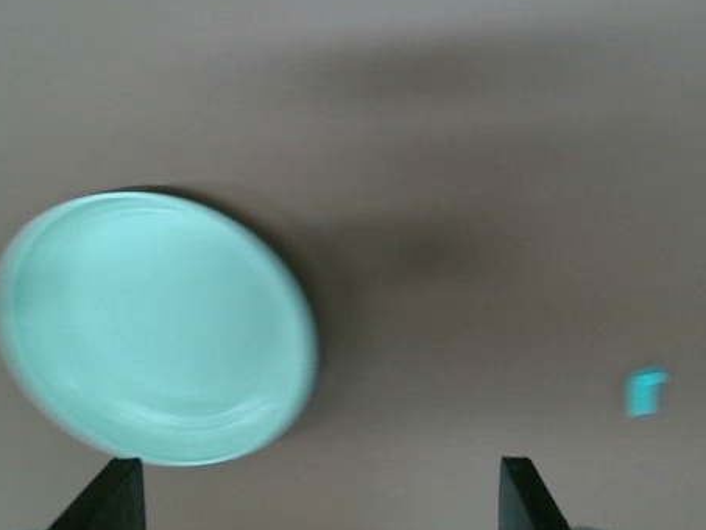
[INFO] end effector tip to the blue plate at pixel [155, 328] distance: 265mm.
